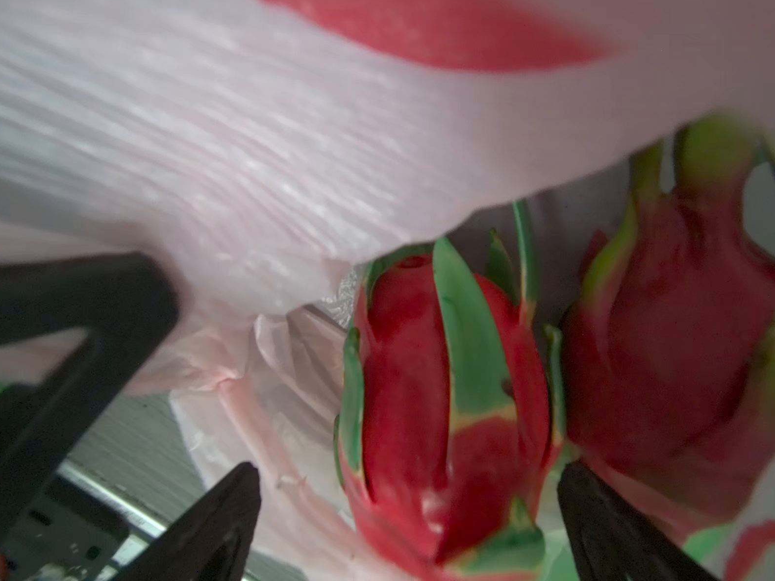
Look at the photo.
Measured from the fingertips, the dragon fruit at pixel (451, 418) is 22 millimeters away.
